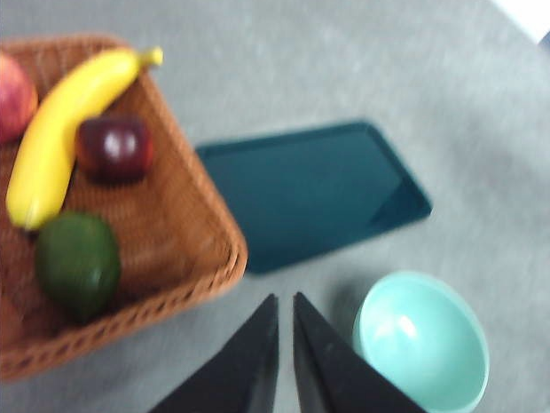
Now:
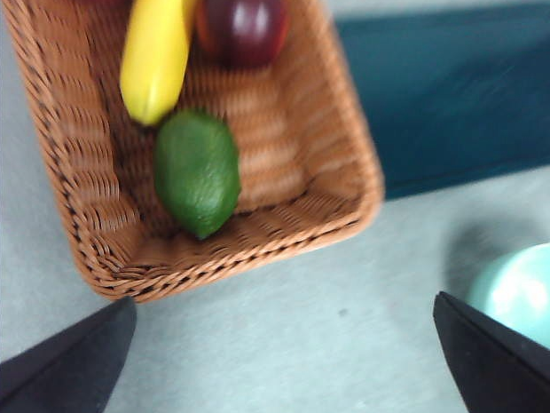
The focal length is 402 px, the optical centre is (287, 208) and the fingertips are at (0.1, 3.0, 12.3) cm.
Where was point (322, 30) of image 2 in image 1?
[181, 144]
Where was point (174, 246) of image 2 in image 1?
[56, 336]
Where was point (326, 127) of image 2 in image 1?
[195, 214]
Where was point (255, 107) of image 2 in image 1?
[135, 212]
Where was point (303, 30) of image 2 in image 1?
[168, 147]
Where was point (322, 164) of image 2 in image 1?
[199, 245]
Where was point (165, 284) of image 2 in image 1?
[42, 355]
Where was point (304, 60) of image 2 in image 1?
[172, 169]
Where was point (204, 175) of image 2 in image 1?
[83, 255]
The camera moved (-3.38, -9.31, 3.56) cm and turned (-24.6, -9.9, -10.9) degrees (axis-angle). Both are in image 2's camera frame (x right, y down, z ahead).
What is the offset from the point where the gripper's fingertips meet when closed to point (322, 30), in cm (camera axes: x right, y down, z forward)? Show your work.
Same point in image 1: (181, 144)
Lens distortion: small
Corrected for the turn = (181, 144) rotated by (24.6, 9.9, 10.9) degrees = (275, -70)
Parallax in y = -70 - 30 = -100 px
Pixels from centre = -70 - 208 = -278 px
Depth = (focal length · move down - pixels from centre · move ahead) / parallax = (402 · (-9.31) - (-278) · 3.56) / (-100) = (-3742.62 - (-989.68)) / (-100) = -2752.94 / (-100) = 27.5 cm
Right of the camera = (x - centre x) · depth / focal length = (322 - 287) · 27.5 / 402 = 2.4 cm
Down from the camera = (y - centre y) · depth / focal length = (30 - 208) · 27.5 / 402 = -12.2 cm
From the fingertips = (right, down, depth) - fingertips = (2.4, -12.2, 27.5) - (0.1, 3.0, 12.3) = (2.3, -15.2, 15.2) cm
Would closing now pinch that exact spot? no
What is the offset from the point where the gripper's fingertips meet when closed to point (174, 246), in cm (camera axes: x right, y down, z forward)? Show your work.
Same point in image 1: (56, 336)
Lens distortion: small
Corrected for the turn = (56, 336) rotated by (24.6, 9.9, 10.9) degrees = (142, 122)
Parallax in y = 122 - 246 = -124 px
Pixels from centre = 122 - 208 = -86 px
Depth = (focal length · move down - pixels from centre · move ahead) / parallax = (402 · (-9.31) - (-86) · 3.56) / (-124) = (-3742.62 - (-306.16)) / (-124) = -3436.46 / (-124) = 27.7 cm
Right of the camera = (x - centre x) · depth / focal length = (174 - 287) · 27.7 / 402 = -7.8 cm
Down from the camera = (y - centre y) · depth / focal length = (246 - 208) · 27.7 / 402 = 2.6 cm
From the fingertips = (right, down, depth) - fingertips = (-7.8, 2.6, 27.7) - (0.1, 3.0, 12.3) = (-7.9, -0.4, 15.4) cm
Would closing now pinch that exact spot? no
